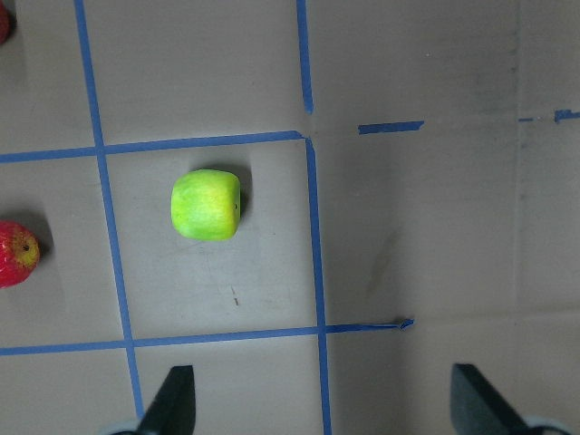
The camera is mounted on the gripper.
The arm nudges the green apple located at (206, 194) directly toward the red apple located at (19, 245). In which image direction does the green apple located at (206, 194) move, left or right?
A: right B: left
B: left

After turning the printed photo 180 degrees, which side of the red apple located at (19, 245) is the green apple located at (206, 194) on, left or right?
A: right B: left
B: left

